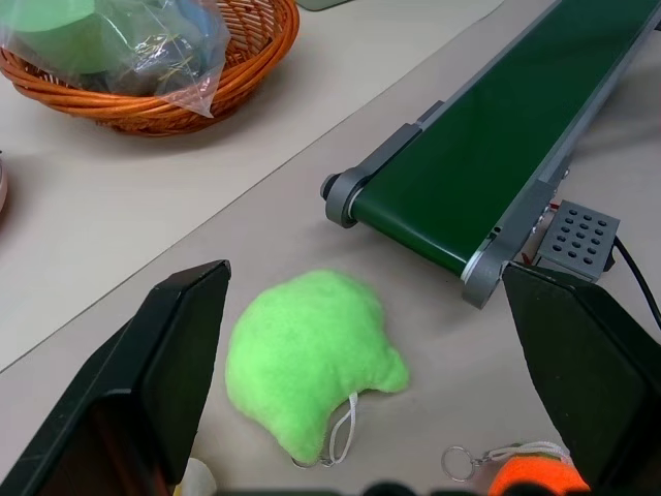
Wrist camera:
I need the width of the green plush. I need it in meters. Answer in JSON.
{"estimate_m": 0.096}
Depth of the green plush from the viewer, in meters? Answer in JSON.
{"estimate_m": 0.207}
